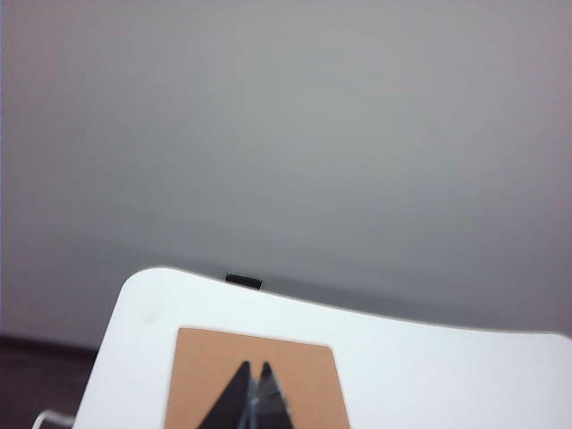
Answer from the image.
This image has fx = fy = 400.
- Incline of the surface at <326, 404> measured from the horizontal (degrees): 2
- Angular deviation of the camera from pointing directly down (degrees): 60
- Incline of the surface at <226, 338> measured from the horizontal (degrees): 0
